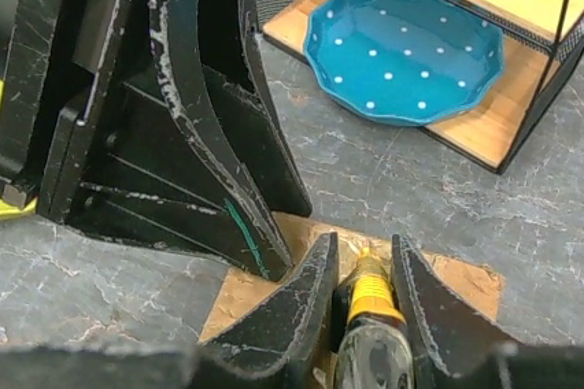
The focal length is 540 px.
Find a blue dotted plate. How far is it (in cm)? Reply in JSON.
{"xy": [403, 48], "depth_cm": 54.2}
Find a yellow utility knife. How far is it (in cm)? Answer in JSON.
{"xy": [369, 302], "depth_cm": 9.9}
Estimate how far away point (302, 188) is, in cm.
22.6
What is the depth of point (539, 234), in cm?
46.5
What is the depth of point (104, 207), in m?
0.183
